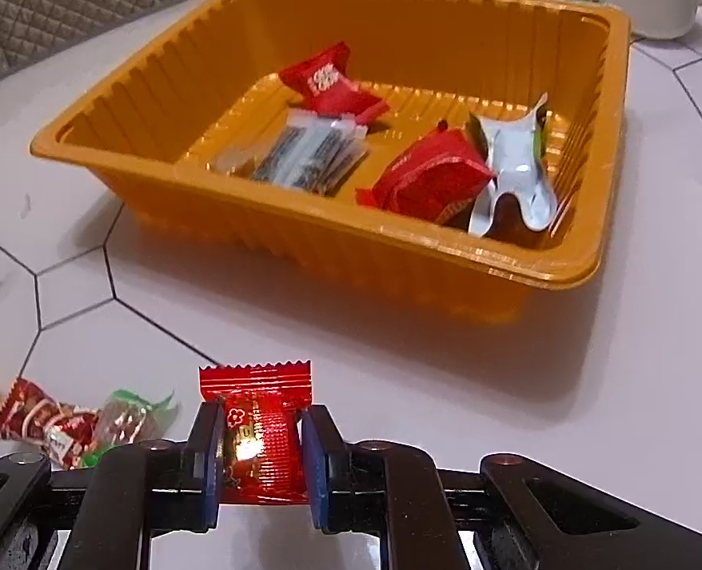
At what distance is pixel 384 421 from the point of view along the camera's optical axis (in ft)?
0.753

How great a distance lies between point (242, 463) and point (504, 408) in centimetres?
12.9

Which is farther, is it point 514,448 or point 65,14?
point 65,14

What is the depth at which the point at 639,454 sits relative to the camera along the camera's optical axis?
205mm

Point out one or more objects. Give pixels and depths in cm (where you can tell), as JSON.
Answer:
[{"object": "silver wrapper", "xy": [516, 177], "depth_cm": 26.3}, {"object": "clear striped packet", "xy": [303, 153]}, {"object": "red packet", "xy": [331, 86], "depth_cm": 33.7}, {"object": "red candy", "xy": [261, 427], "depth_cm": 13.4}]

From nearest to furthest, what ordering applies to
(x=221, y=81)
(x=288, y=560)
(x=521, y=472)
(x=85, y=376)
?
(x=521, y=472), (x=288, y=560), (x=85, y=376), (x=221, y=81)

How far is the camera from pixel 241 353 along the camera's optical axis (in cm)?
25.8

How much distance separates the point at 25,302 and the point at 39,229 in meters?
0.062

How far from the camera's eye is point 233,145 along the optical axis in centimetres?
35.6

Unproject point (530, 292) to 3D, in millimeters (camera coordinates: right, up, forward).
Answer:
(81, -4, 260)

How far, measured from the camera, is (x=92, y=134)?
0.298 m

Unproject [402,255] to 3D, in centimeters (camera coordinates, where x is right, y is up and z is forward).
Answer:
(2.0, 1.1, 22.9)

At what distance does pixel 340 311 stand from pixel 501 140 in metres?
0.118

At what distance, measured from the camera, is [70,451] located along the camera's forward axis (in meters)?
0.221

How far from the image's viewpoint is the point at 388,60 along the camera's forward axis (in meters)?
0.368

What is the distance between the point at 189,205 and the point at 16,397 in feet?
0.397

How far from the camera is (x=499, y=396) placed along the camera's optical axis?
0.230 metres

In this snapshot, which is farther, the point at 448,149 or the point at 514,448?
the point at 448,149
